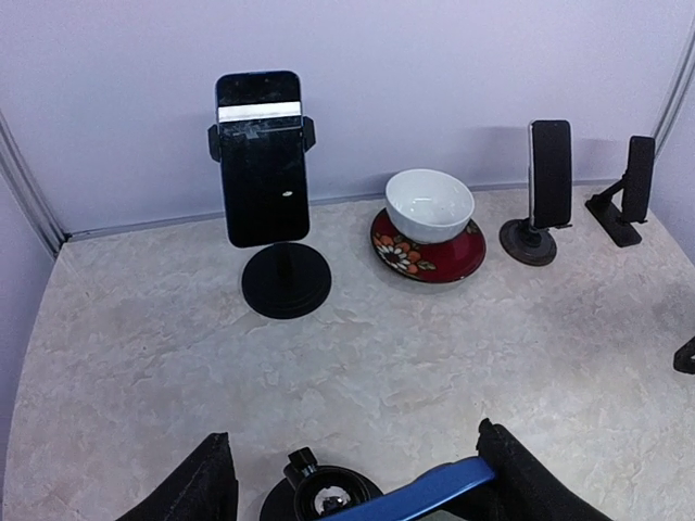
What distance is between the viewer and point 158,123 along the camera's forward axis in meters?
0.454

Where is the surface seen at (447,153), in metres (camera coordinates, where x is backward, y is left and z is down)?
(-0.581, -0.158, -0.171)

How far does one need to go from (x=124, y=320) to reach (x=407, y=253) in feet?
1.258

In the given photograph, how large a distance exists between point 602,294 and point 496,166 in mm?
280

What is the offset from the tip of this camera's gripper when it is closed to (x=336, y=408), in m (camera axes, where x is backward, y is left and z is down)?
(-0.278, 0.014, 0.100)

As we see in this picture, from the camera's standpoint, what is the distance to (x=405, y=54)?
450 mm

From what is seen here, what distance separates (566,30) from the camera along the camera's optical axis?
439 millimetres

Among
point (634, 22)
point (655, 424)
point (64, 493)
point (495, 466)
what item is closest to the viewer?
point (495, 466)

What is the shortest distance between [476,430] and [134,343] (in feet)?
1.321

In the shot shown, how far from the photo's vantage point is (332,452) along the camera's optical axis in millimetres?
341

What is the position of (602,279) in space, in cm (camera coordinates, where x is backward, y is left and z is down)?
(-49.1, -38.1, 2.8)

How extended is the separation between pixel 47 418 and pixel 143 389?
14.3cm

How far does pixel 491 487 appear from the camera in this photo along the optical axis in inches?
2.52

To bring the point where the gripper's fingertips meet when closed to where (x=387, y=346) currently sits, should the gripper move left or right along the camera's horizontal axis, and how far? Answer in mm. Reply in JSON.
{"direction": "right", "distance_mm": 42}

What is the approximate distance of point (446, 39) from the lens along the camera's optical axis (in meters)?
0.440

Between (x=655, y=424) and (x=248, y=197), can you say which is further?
(x=655, y=424)

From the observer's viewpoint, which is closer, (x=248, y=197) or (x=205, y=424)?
(x=248, y=197)

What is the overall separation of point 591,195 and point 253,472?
713 millimetres

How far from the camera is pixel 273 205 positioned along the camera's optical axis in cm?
31.6

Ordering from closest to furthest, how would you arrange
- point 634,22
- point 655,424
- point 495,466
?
point 495,466, point 655,424, point 634,22

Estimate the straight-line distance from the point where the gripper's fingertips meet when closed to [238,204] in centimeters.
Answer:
25.2

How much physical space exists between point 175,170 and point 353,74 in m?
0.289

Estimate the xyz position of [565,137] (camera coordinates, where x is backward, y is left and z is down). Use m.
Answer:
(-0.431, -0.284, -0.163)

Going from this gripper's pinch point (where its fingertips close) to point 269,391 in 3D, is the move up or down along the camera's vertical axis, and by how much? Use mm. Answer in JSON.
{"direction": "down", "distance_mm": 86}

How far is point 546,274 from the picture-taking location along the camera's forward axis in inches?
19.58

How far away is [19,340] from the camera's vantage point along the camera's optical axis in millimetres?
413
